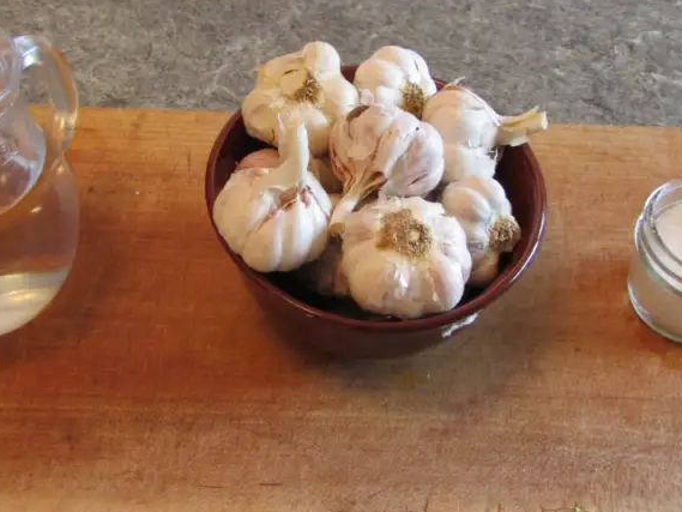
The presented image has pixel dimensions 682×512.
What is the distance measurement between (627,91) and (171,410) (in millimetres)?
536

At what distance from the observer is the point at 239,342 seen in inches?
25.6

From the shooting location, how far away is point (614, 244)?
2.34ft

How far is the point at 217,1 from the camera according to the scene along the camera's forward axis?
100cm

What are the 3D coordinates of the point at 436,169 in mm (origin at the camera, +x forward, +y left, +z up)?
(584, -53, 48)

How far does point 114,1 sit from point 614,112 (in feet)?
1.56

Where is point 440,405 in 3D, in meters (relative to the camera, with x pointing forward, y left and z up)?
(0.63, -0.06, -0.09)

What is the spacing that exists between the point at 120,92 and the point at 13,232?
12.8 inches

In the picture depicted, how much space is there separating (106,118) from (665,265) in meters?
0.40

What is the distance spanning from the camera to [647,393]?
64cm

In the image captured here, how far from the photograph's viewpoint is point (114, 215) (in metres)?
0.71

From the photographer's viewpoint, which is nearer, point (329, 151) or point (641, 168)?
point (329, 151)

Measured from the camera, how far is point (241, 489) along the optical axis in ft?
1.93

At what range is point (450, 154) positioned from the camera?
23.8 inches

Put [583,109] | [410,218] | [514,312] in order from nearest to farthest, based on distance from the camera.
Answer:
[410,218]
[514,312]
[583,109]

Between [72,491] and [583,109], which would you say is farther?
[583,109]

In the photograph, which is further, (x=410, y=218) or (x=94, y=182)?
(x=94, y=182)

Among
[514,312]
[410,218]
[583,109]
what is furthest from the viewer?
[583,109]

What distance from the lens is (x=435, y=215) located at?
0.56 m

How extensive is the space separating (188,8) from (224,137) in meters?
0.41

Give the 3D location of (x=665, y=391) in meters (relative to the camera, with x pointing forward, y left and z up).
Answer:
(0.64, -0.19, -0.08)

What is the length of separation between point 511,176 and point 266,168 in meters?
0.15

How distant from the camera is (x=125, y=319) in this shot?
2.16ft
